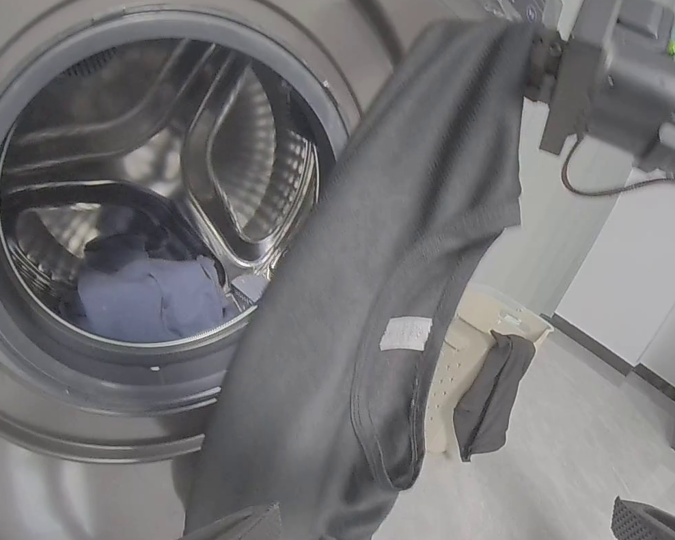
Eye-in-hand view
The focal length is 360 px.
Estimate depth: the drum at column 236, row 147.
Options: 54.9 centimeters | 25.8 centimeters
54.9 centimeters
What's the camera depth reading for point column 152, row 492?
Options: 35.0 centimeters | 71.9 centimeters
35.0 centimeters
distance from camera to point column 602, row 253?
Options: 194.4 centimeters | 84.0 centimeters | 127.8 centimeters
194.4 centimeters
